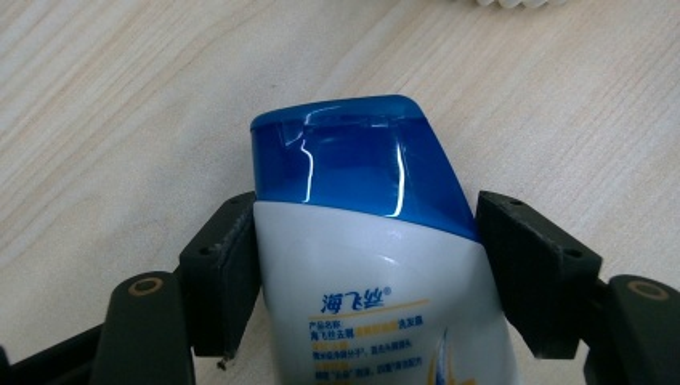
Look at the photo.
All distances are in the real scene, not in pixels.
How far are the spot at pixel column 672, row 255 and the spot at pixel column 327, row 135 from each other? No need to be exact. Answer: Approximately 5 in.
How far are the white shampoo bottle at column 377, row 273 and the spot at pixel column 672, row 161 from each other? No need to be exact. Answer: Approximately 4 in.
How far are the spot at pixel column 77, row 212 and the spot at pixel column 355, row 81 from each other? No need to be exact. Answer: Approximately 4 in.
